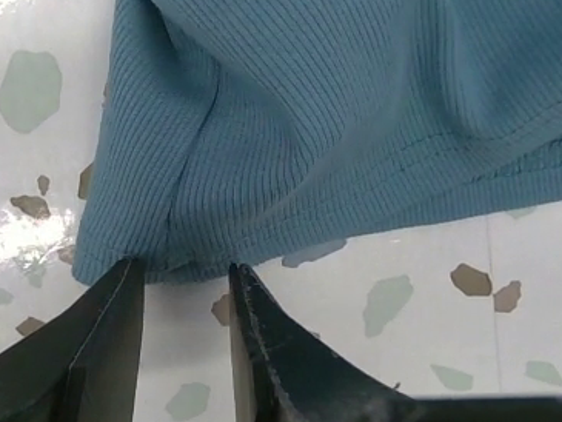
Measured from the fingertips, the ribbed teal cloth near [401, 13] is 78 mm away.
